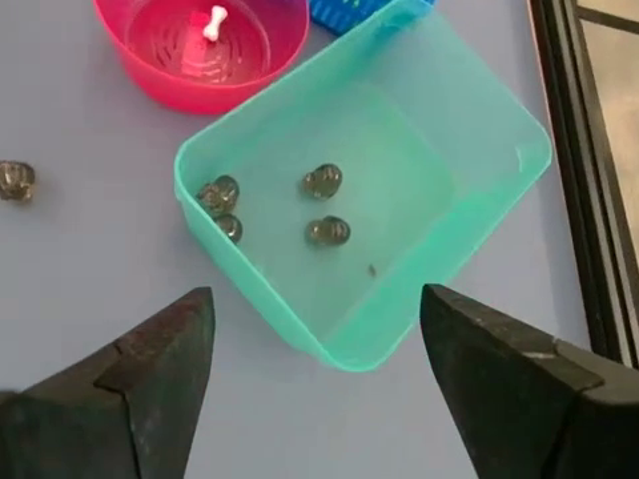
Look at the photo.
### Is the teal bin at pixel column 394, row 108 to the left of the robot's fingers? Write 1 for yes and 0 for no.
0

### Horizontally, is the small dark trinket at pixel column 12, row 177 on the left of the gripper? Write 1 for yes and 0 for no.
1

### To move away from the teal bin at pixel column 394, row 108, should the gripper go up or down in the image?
down

